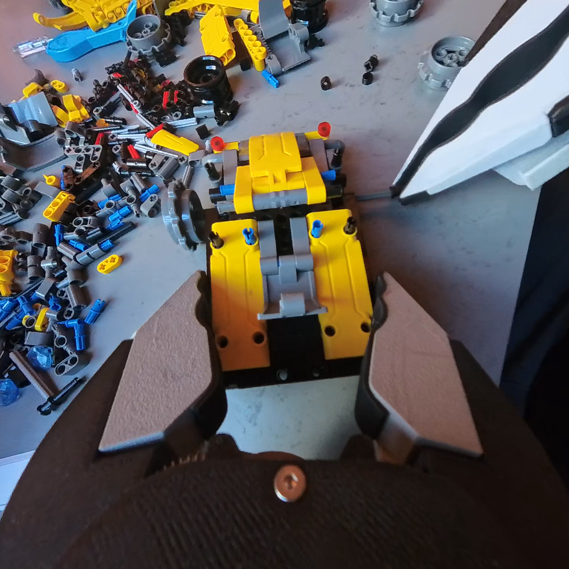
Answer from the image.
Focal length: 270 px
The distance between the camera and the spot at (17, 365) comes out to 0.16 m.
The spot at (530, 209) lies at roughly 0.15 m from the camera.
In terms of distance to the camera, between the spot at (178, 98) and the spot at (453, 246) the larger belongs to the spot at (178, 98).
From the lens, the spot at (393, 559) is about 0.04 m away.
